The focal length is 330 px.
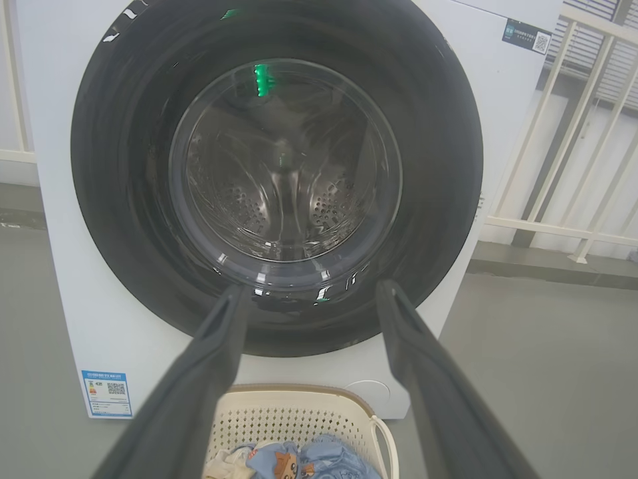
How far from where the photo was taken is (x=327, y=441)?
518mm

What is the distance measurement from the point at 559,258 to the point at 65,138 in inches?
78.20

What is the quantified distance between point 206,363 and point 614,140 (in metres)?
1.99

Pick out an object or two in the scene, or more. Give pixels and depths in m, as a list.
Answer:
- door (115, 200): 0.390 m
- white railing (629, 165): 1.469 m
- basket (296, 416): 0.560 m

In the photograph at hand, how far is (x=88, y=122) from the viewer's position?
353 mm

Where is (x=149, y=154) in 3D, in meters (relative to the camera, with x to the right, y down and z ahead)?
(-0.200, -0.101, 0.391)

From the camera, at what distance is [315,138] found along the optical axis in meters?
0.45

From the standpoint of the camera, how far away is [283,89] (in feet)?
1.32

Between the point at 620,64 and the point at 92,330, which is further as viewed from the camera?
the point at 620,64

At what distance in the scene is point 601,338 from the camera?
1.11 metres

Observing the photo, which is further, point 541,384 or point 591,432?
point 541,384

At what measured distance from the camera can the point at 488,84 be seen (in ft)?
1.36

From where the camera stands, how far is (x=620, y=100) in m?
1.34

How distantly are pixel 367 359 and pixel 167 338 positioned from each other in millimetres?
334

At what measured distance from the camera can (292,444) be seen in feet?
1.57

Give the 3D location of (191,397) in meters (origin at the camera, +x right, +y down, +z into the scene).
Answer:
(-0.028, 0.034, 0.069)

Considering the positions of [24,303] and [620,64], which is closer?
[24,303]

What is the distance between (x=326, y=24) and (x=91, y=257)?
40.9cm
